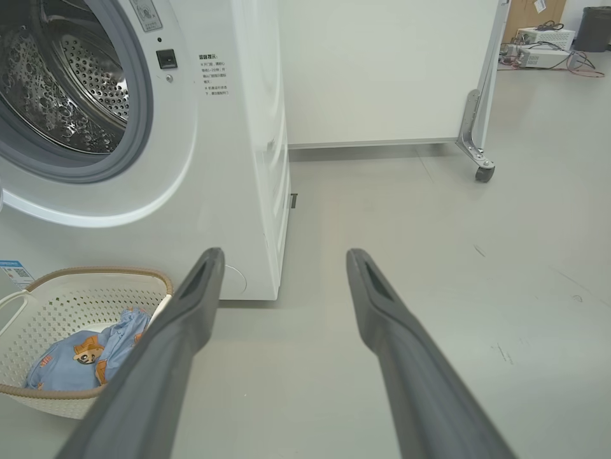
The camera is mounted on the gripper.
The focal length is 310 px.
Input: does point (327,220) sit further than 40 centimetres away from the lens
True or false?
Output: true
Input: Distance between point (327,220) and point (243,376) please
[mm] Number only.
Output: 468
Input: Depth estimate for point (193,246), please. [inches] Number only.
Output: 20.0
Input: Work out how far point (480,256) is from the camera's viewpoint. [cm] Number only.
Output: 70.9
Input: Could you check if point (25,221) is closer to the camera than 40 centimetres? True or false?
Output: false
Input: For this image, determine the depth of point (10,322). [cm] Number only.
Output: 44.4
